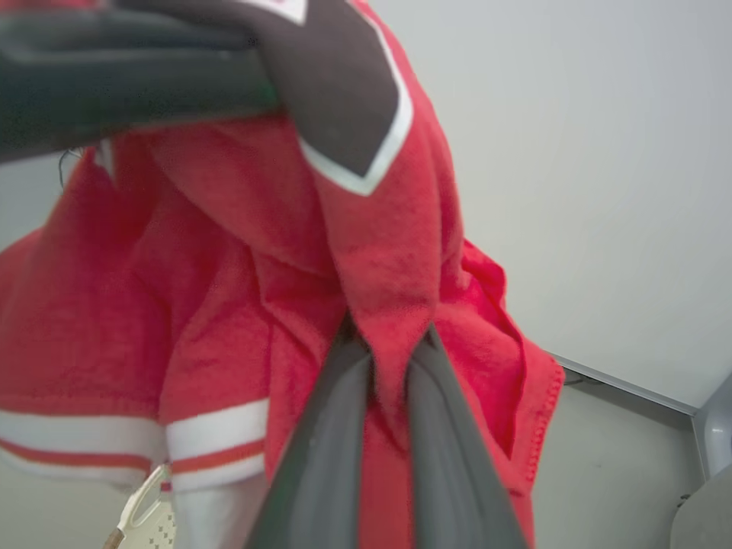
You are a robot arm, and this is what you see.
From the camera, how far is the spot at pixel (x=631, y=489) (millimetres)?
around 528 millimetres
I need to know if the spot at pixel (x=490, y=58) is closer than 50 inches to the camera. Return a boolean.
true
